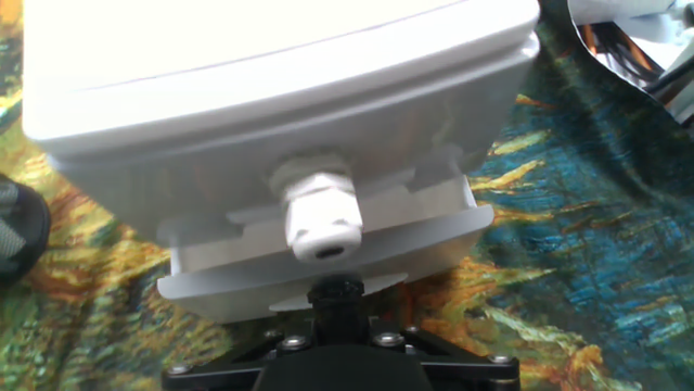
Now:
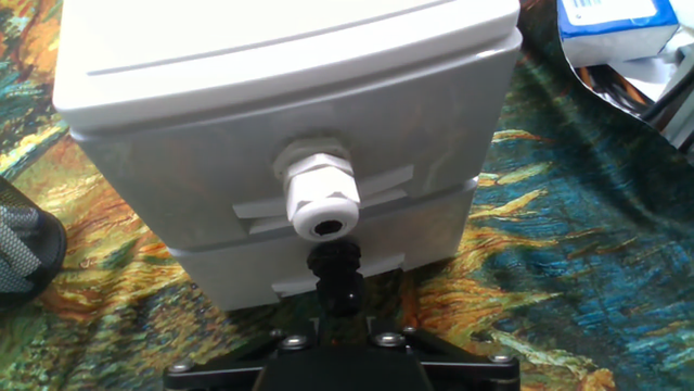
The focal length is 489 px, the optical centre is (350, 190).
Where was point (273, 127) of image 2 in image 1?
[268, 148]
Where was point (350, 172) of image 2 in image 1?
[352, 190]
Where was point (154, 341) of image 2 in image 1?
[149, 321]
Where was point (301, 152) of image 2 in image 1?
[300, 172]
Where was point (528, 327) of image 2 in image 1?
[521, 303]
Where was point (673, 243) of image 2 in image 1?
[668, 219]
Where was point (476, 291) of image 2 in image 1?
[470, 267]
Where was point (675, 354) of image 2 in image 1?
[661, 329]
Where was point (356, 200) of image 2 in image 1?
[358, 223]
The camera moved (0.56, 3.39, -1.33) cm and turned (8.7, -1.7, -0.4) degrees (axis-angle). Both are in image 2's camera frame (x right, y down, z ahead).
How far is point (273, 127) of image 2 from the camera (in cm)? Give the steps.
In image 1: (268, 148)
Lens distortion: small
Without the rotation = (268, 148) rotated by (-8.7, 1.7, 0.4) degrees = (283, 222)
Disparity in y = 222 - 127 = 95 px
Pixels from centre = 222 - 190 = 32 px
Depth = (focal length * move down - pixels from centre * move ahead) / disparity = (489 * 3.39 - 32 * (-1.33)) / 95 = (1657.71 - (-42.56)) / 95 = 1700.27 / 95 = 17.9 cm
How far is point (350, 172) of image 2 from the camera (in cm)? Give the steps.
In image 1: (352, 190)
Lens distortion: small
Without the rotation = (352, 190) rotated by (-8.7, 1.7, 0.4) degrees = (366, 265)
Disparity in y = 265 - 172 = 93 px
Pixels from centre = 265 - 190 = 75 px
Depth = (focal length * move down - pixels from centre * move ahead) / disparity = (489 * 3.39 - 75 * (-1.33)) / 93 = (1657.71 - (-99.75)) / 93 = 1757.46 / 93 = 18.9 cm
